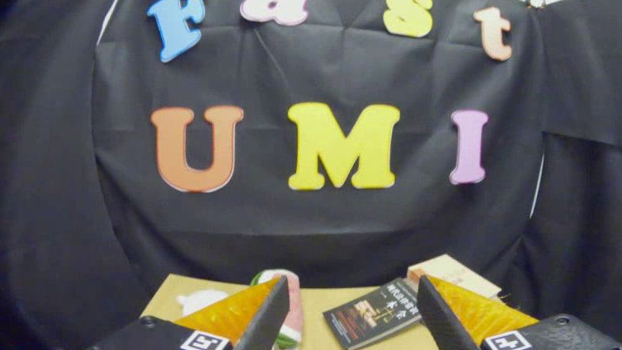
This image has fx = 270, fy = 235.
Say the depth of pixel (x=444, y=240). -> Depth: 90.3 cm.
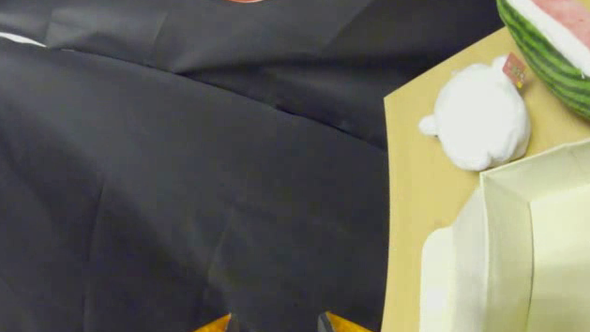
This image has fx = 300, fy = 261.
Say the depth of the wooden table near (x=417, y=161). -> Depth: 54.8 cm.
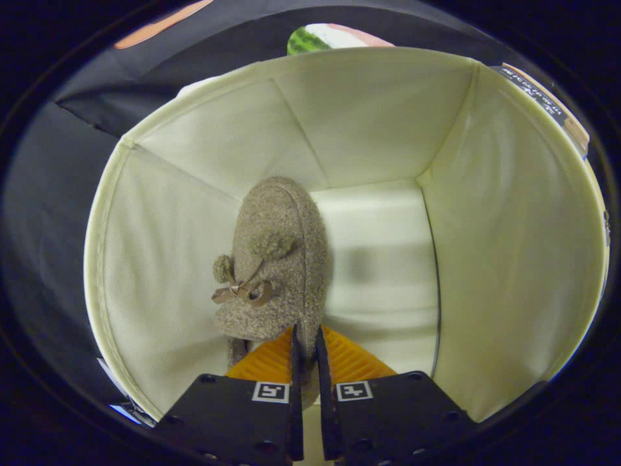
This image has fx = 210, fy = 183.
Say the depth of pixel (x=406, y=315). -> Depth: 14.6 cm.
